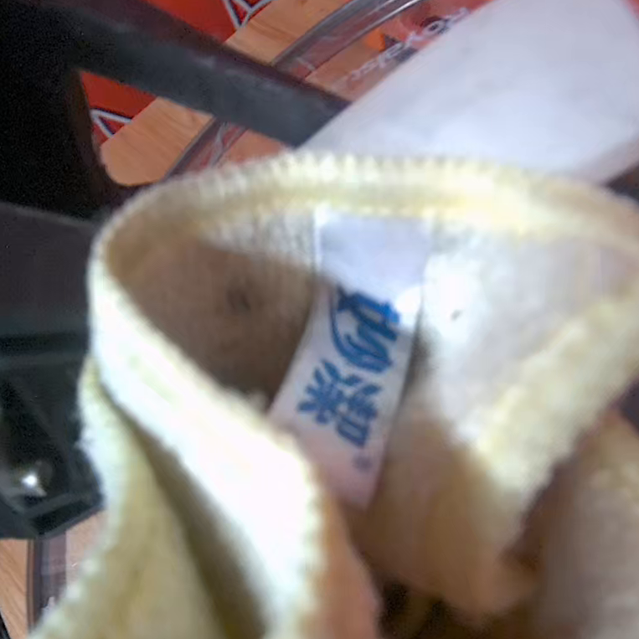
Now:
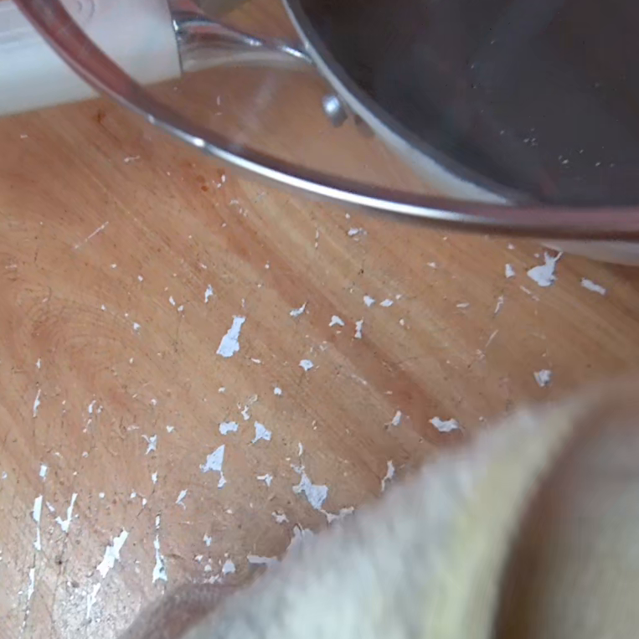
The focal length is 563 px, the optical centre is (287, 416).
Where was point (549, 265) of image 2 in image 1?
hidden
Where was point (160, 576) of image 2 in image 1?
out of view
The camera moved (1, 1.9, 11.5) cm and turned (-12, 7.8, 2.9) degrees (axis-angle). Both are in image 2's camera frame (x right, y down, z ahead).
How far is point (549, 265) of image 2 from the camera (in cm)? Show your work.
Match in image 1: hidden, so can't triangulate
Estimated depth ≈ 24.6 cm
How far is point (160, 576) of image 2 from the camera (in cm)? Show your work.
Match in image 1: out of view, so can't triangulate
Estimated depth ≈ 24.4 cm
